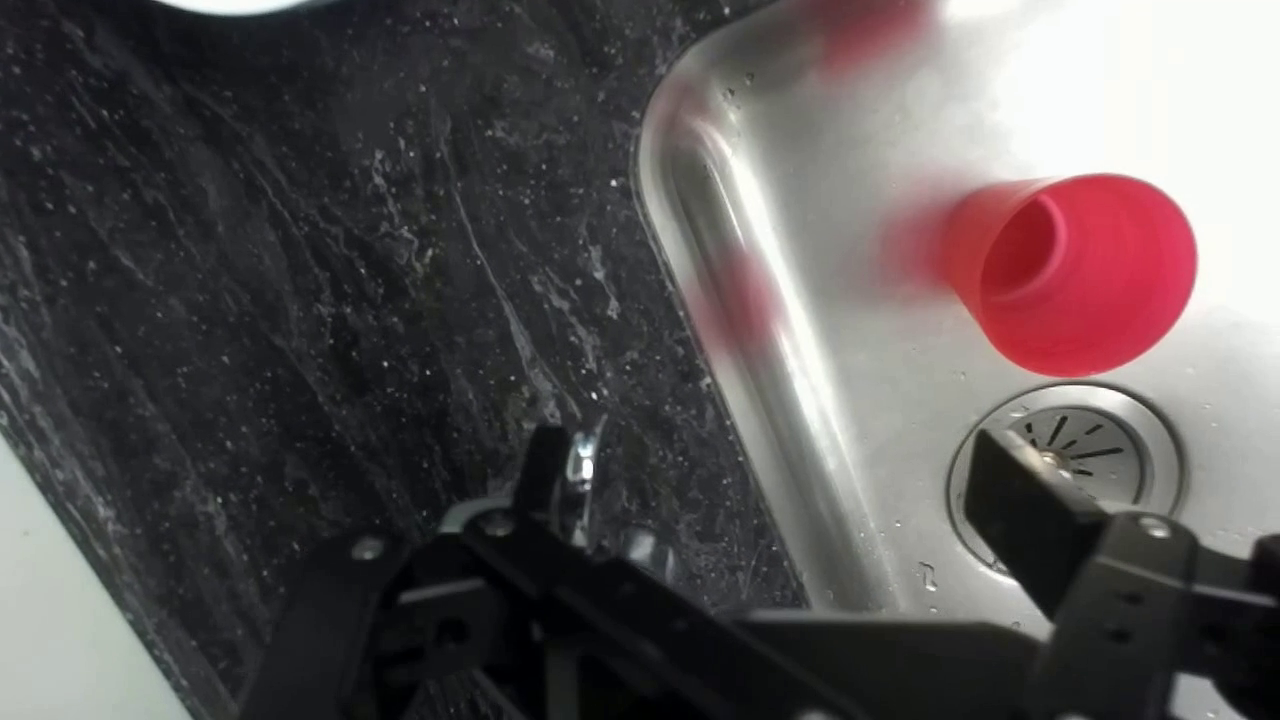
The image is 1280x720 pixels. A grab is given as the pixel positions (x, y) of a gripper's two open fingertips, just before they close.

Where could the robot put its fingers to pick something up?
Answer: [[992, 364], [1107, 157]]

